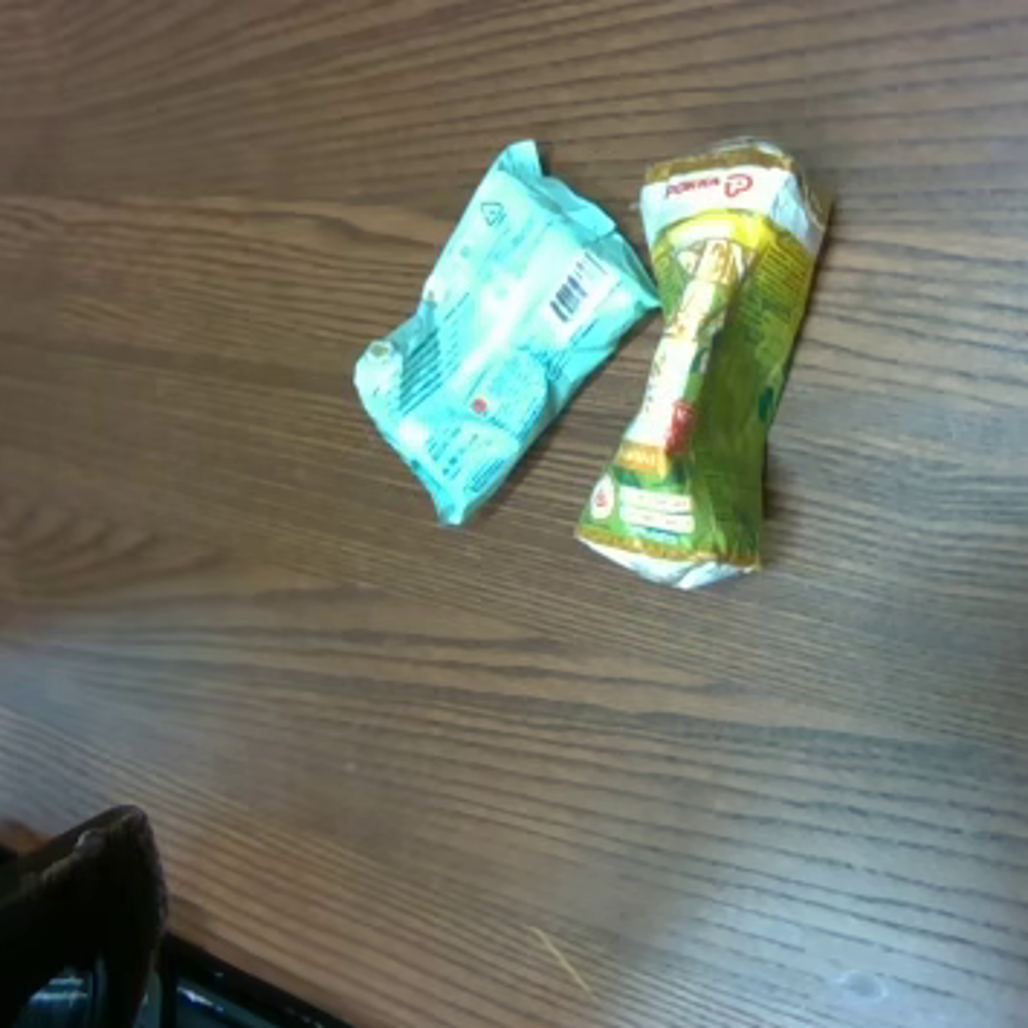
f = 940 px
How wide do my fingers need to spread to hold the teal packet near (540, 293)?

about 70 mm

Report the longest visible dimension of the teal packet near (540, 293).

about 115 mm

